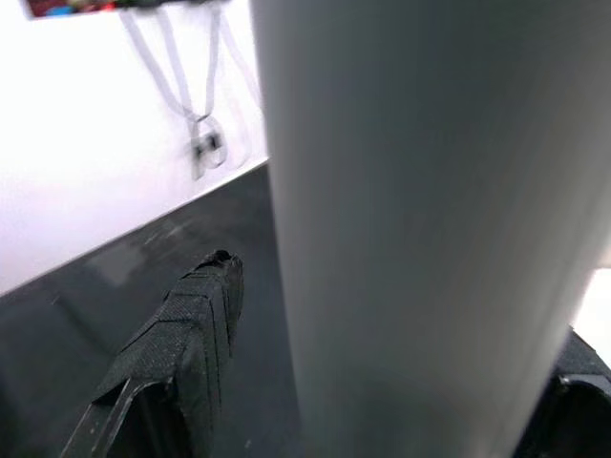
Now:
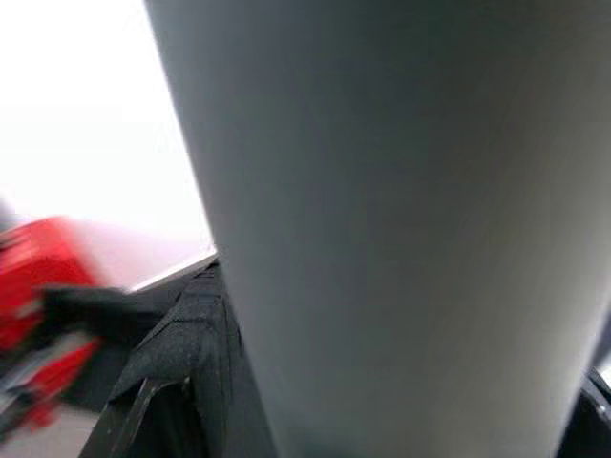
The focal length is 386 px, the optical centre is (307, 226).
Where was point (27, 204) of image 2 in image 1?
out of view
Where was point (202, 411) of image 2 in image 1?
on the gripper
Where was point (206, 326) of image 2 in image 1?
on the gripper
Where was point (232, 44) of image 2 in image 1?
out of view
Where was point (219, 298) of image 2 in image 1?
on the gripper
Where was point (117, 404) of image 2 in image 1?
on the gripper
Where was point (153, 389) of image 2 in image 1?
on the gripper
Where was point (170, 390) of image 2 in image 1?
on the gripper
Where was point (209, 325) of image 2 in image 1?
on the gripper
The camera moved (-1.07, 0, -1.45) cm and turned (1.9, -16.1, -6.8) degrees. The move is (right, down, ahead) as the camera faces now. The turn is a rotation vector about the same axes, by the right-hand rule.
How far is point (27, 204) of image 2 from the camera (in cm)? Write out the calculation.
In image 1: out of view, so can't triangulate
Depth by eye: about 90.0 cm
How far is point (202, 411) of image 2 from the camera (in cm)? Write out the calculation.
In image 1: it moves with the camera, so can't triangulate
Depth by eye: about 6.3 cm
